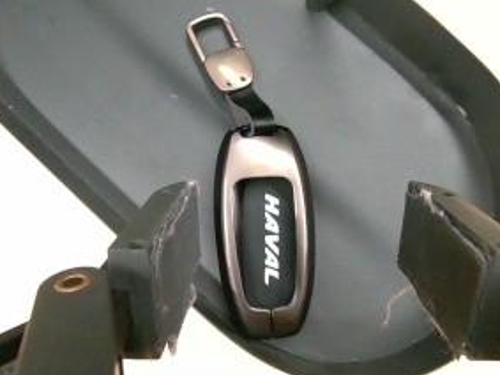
[request] Do you know how wide the key fob at pixel x=264, y=198 is?
[A] 0.09 m
[B] 0.04 m
[reply] [B]
[request] Do you know how wide the metal clip at pixel x=227, y=64 is?
[reply] 0.02 m
[request] How far off is the key fob at pixel x=264, y=198 from whoever took this picture?
[A] 0.10 m
[B] 0.25 m
[C] 0.16 m
[reply] [C]
[request] How long is the key fob at pixel x=264, y=198 physically?
[A] 0.03 m
[B] 0.09 m
[C] 0.05 m
[D] 0.01 m
[reply] [B]
[request] What's the depth of the metal clip at pixel x=227, y=64 in this frame?
[A] 0.09 m
[B] 0.18 m
[reply] [B]
